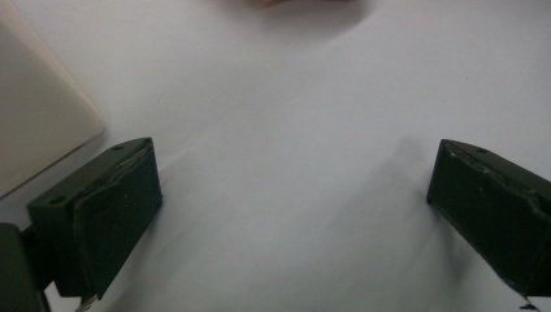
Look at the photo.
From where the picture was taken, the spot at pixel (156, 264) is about 83 mm away.
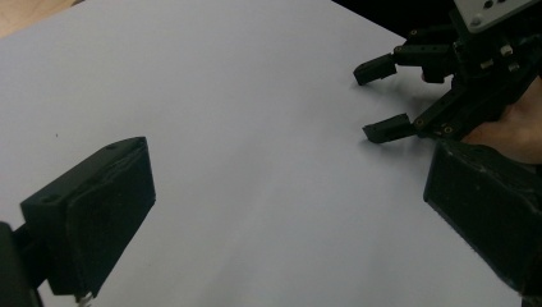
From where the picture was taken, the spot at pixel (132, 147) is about 82 mm away.
